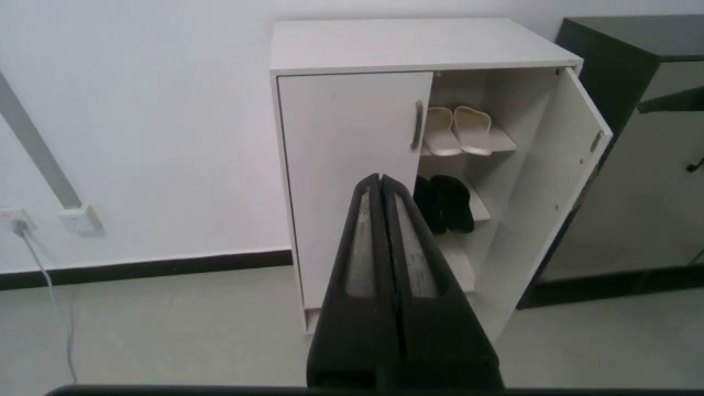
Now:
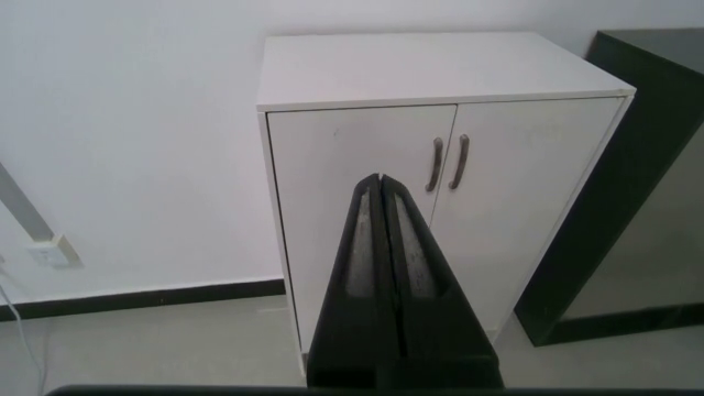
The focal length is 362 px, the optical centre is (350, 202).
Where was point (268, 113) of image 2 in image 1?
[279, 77]
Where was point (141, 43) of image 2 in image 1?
[167, 27]
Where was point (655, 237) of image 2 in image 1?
[616, 199]
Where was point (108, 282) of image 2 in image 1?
[128, 250]
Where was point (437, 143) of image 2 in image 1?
[418, 105]
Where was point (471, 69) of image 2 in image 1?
[447, 45]
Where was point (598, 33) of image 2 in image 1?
[565, 20]
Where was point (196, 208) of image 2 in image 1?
[210, 179]
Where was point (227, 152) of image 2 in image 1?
[238, 126]
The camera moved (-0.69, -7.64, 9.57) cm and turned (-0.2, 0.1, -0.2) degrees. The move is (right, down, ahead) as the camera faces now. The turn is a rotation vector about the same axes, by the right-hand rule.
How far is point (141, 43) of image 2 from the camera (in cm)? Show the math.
Match in image 1: (167, 27)
Lens distortion: small
Corrected for the turn = (167, 27) rotated by (0.2, -0.1, 0.2) degrees = (167, 25)
Parallax in x = 167 - 141 = 26 px
Pixels from centre = 167 - 350 = -183 px
Depth = (focal length * move right - pixels from centre * move ahead) / parallax = (362 * (-0.69) - (-183) * 9.57) / 26 = (-249.78 - (-1751.31)) / 26 = 1501.53 / 26 = 57.8 cm
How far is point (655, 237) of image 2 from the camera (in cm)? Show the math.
Match in image 1: (616, 199)
Lens distortion: small
Corrected for the turn = (616, 199) rotated by (0.2, -0.1, 0.2) degrees = (615, 199)
Parallax in x = 615 - 655 = -40 px
Pixels from centre = 615 - 350 = 265 px
Depth = (focal length * move right - pixels from centre * move ahead) / parallax = (362 * (-0.69) - 265 * 9.57) / (-40) = (-249.78 - 2536.05) / (-40) = -2785.83 / (-40) = 69.6 cm
